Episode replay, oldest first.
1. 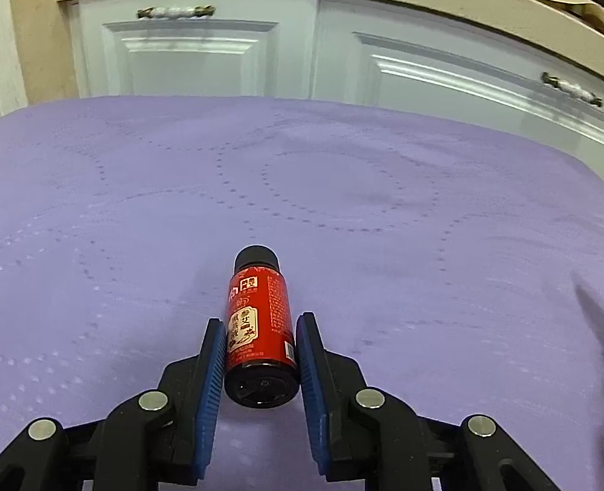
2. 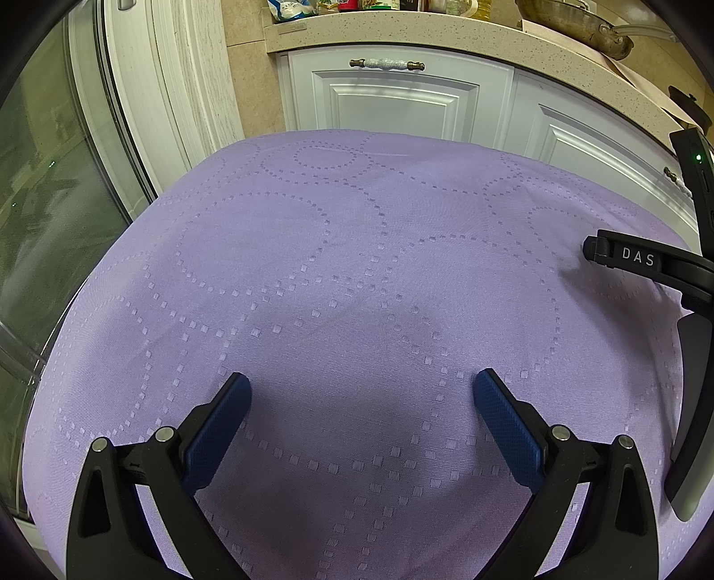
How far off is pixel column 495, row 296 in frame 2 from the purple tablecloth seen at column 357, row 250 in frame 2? Measured in 3D, the distance from the purple tablecloth seen at column 357, row 250 in frame 2 to pixel column 495, row 296 in frame 2 is 7.6 cm.
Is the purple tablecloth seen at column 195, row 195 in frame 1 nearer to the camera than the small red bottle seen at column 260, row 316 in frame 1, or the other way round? Comparing the small red bottle seen at column 260, row 316 in frame 1 and the purple tablecloth seen at column 195, row 195 in frame 1, the smaller distance from the camera belongs to the small red bottle.
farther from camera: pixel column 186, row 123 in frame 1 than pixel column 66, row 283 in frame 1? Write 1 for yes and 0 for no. 1
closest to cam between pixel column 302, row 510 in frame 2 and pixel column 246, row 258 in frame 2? When pixel column 302, row 510 in frame 2 and pixel column 246, row 258 in frame 2 are compared by distance to the camera, the closer is pixel column 302, row 510 in frame 2.
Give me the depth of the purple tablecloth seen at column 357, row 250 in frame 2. Relative to the camera, the purple tablecloth seen at column 357, row 250 in frame 2 sits at a depth of 14.2 cm.
